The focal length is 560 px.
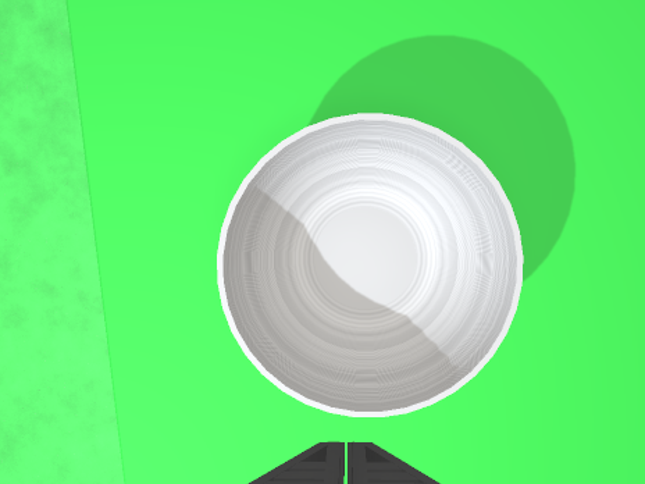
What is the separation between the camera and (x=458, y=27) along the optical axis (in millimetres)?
316

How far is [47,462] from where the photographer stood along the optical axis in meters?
1.245

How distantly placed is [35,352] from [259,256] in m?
1.115

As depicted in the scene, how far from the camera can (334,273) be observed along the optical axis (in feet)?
1.062

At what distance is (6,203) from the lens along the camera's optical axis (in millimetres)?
1206

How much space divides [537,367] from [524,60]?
7.04 inches

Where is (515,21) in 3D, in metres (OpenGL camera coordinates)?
(0.109, 0.124, -0.314)

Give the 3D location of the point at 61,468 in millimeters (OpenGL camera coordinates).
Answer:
(-573, -499, -1245)

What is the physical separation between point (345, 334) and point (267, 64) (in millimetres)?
160

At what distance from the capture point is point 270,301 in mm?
310

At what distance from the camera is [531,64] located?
316 mm

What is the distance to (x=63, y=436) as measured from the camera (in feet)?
4.068

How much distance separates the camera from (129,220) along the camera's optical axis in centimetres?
32.9

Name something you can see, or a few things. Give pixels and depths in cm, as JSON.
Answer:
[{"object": "bowl", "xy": [370, 264], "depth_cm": 32.3}]
